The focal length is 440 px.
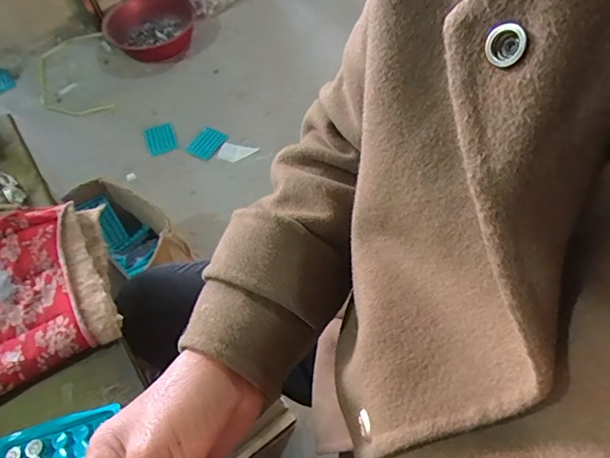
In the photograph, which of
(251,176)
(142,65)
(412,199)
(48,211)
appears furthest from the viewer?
(142,65)

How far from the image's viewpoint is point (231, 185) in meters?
1.36

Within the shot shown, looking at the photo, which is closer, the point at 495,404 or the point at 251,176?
the point at 495,404

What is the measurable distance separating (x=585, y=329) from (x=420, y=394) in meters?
0.08

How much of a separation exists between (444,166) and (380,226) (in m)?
0.06

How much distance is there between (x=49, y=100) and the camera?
159.0 centimetres

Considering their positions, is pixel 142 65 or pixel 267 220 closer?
pixel 267 220

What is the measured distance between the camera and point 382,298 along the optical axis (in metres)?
0.24

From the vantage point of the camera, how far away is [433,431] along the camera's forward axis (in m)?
0.19

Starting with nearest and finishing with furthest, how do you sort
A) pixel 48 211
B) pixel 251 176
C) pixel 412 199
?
pixel 412 199, pixel 48 211, pixel 251 176

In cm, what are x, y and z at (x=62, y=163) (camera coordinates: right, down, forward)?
(-77.3, -21.0, 140.2)

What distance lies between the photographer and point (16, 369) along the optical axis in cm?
34.6

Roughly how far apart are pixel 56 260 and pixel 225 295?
8.61 inches

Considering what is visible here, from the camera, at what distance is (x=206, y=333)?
0.815 ft

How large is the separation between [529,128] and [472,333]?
0.12 meters

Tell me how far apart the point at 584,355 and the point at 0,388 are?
1.284 feet

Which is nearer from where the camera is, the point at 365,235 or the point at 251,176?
the point at 365,235

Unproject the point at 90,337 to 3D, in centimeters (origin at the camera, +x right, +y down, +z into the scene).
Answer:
(-17.5, 8.8, 35.7)

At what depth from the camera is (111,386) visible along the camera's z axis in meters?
0.35

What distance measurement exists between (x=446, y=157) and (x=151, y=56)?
1657 mm

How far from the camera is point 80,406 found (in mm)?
346

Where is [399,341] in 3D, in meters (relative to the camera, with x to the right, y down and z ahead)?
(0.047, 0.056, 0.219)

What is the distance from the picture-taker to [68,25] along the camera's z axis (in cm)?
171.7
